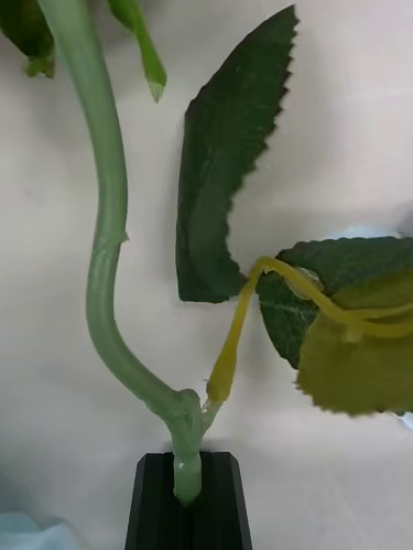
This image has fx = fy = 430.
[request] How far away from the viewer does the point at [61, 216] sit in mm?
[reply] 90 mm
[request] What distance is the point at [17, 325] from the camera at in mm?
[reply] 97 mm
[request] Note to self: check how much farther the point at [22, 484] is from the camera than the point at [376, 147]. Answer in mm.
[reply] 27 mm
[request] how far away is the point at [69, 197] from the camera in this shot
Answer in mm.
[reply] 90 mm
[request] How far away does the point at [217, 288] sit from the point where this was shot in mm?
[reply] 91 mm
